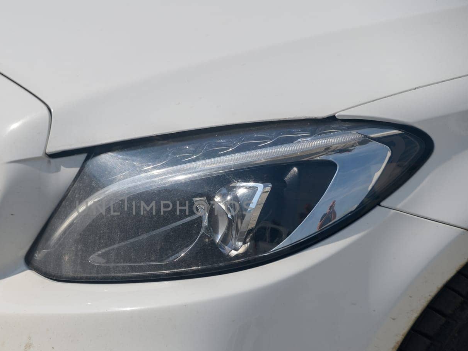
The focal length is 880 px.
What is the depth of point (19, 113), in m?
1.20
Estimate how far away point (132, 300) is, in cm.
112.8
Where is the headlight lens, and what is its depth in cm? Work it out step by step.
Pixel: (219, 197)
Opposite edges: (33, 247), (429, 148)
Span in pixels = √((429 − 33)² + (247 − 148)²) = 408 px
Real span ≈ 53.6 cm
Distance from the camera = focal length × real span / span in pixels = 880 × 53.6 / 408 = 115.6 cm
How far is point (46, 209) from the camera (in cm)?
119.6
